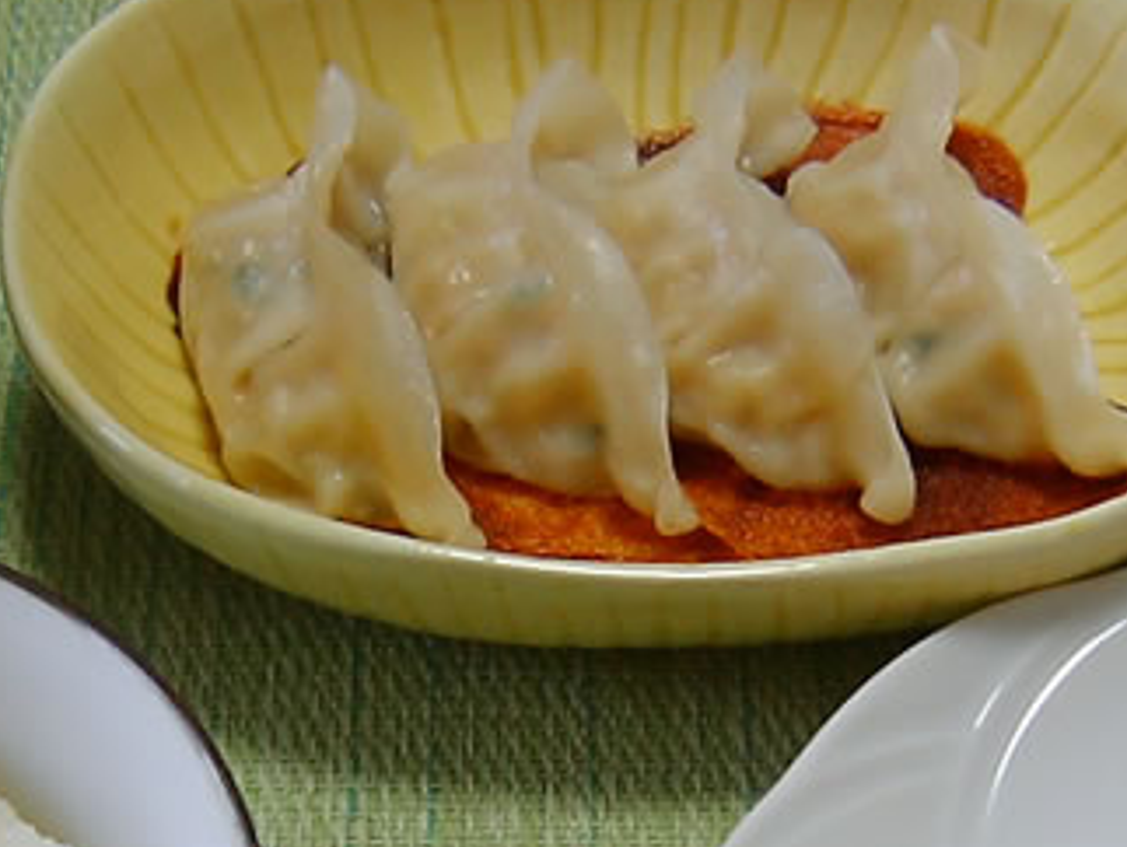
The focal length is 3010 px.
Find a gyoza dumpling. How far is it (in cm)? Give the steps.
Location: (537, 309)
Edge pixels: (484, 145), (656, 526)
Apparent size = √((656 − 484)² + (526 − 145)²) = 418 px
Actual size ≈ 4.9 cm
Depth = focal length × actual size ÷ apparent size = 3010 × 4.9 ÷ 418 = 35.3 cm
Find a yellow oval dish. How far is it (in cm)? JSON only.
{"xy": [652, 26], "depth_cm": 39.7}
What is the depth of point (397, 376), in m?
0.35
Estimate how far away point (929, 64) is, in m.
0.38
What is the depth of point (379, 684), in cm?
34.4
